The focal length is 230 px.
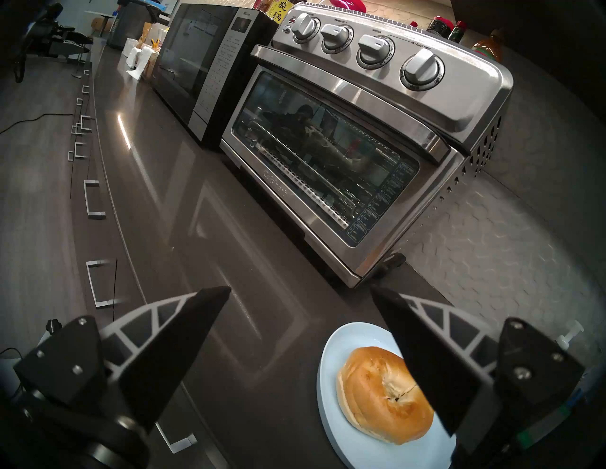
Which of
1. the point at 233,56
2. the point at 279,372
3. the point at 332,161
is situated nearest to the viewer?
the point at 279,372

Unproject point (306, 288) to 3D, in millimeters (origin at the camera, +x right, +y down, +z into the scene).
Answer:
(9, 79, 305)

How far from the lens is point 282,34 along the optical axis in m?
0.350

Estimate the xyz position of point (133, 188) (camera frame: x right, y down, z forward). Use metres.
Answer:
(-0.217, -0.053, 0.279)

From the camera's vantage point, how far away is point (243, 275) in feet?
0.866

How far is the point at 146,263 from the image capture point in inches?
8.19

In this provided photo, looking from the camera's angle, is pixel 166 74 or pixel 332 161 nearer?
pixel 332 161

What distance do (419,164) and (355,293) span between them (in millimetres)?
210

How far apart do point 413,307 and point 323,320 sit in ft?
0.673

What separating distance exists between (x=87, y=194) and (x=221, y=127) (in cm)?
29.5

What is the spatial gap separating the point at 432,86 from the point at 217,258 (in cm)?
30.7

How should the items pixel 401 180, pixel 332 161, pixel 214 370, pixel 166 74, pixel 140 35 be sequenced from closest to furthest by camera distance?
1. pixel 214 370
2. pixel 401 180
3. pixel 332 161
4. pixel 166 74
5. pixel 140 35

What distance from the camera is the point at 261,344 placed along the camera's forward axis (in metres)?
0.206

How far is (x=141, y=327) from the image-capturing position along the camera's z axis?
0.226 ft

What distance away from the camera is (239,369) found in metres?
0.176

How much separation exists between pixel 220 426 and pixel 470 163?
0.368m

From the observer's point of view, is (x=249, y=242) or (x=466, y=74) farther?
(x=249, y=242)

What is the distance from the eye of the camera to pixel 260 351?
7.86 inches

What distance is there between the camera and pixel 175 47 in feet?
1.875

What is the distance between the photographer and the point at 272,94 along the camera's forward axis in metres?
0.374

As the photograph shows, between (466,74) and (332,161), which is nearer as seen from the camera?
(466,74)

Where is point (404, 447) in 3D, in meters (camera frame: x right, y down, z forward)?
(0.100, 0.208, 0.176)

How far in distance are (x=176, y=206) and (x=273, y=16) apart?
0.677 meters
